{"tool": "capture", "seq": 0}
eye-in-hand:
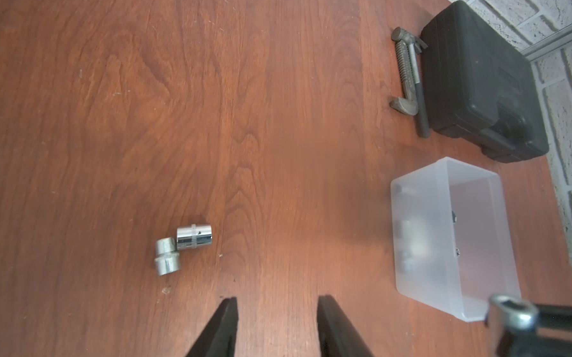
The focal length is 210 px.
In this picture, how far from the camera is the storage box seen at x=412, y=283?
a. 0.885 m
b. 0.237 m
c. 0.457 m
b

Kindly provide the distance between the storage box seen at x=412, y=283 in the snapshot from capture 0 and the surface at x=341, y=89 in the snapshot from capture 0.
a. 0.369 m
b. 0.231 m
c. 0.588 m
b

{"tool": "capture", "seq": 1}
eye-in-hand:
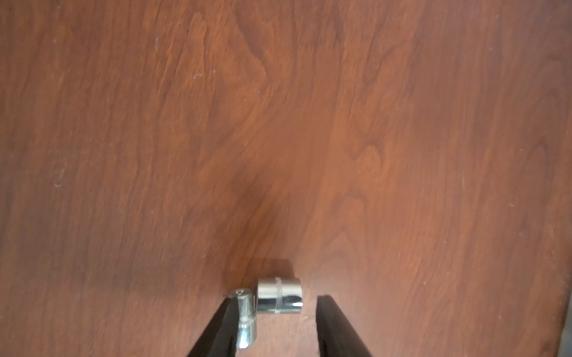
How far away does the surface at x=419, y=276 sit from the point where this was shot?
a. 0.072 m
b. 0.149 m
b

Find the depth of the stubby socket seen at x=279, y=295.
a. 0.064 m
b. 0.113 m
b

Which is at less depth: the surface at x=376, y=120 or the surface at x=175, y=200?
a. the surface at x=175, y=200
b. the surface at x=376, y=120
a

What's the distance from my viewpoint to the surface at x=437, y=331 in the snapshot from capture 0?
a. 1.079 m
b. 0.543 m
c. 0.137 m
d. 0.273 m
d

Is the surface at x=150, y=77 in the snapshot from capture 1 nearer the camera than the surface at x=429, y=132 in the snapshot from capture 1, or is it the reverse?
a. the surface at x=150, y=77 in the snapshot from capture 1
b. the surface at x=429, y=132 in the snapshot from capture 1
a

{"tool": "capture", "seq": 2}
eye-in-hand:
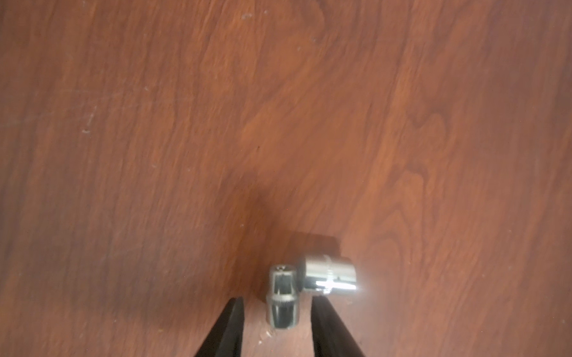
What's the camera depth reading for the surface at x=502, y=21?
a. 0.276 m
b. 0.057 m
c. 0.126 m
c

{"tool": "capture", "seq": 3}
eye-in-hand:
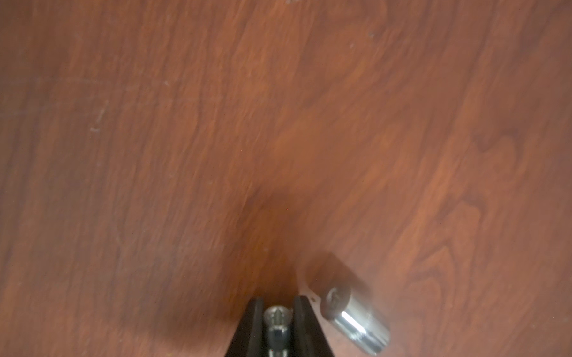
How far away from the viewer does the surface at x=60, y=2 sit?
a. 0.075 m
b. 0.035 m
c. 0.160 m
a

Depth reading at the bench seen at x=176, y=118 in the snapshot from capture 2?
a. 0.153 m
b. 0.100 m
b

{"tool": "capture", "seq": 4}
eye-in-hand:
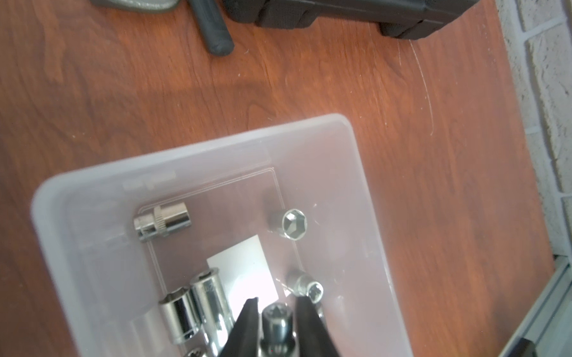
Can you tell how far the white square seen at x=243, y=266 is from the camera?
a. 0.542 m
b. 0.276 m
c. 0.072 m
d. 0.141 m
d

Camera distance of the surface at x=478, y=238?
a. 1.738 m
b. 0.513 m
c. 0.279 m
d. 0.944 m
c

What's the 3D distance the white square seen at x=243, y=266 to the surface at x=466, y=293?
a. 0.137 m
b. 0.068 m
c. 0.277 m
c

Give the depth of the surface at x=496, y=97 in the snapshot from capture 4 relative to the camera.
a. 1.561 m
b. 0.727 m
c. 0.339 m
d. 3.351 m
c

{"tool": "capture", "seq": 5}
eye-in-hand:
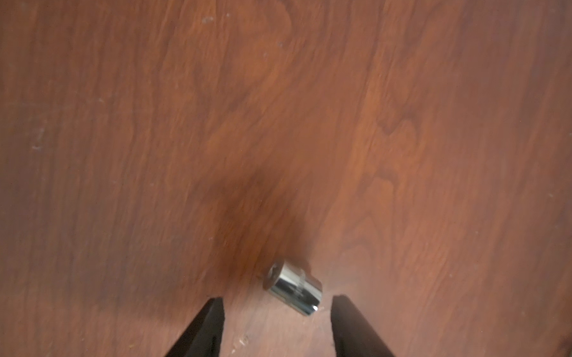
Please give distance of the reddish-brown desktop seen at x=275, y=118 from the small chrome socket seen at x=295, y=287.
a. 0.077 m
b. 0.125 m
a

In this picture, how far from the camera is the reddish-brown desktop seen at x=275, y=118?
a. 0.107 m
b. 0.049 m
a

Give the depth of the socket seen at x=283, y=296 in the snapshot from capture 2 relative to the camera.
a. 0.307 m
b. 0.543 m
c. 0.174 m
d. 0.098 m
d

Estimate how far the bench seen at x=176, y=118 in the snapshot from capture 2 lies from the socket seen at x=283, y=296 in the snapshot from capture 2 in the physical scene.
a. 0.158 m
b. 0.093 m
b

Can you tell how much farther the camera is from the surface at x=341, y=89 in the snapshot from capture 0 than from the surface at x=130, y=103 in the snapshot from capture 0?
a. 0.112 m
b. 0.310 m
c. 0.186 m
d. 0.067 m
a

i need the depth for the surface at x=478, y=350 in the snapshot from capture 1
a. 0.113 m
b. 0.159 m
b

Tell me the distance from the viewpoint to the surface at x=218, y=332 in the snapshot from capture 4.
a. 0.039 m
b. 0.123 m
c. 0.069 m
b

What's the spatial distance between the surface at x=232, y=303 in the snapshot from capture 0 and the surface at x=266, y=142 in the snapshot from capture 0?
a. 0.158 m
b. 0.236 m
a

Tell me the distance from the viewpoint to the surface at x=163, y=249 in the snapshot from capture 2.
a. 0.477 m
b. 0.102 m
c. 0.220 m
b

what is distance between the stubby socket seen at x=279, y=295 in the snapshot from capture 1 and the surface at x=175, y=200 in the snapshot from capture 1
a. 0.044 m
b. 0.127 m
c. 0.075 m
c

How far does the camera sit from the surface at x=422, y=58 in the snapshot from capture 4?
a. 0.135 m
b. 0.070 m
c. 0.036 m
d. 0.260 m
d

